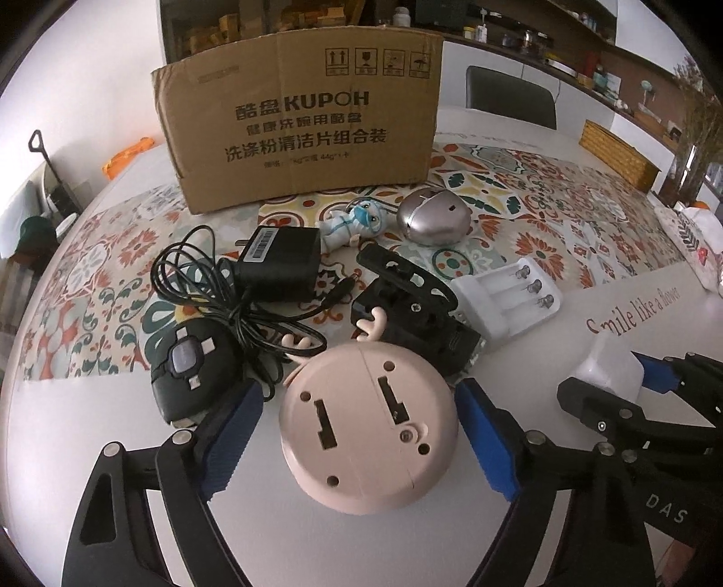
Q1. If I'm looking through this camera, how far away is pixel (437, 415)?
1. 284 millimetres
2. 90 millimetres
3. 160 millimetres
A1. 2

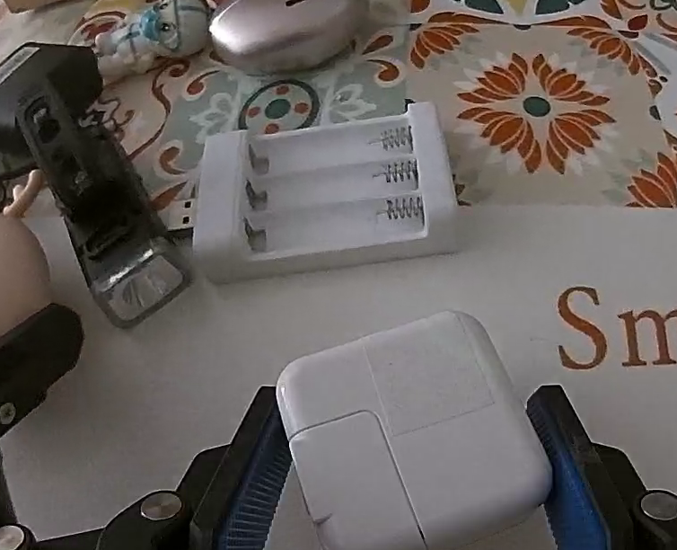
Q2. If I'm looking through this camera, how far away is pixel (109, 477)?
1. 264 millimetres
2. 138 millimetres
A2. 2

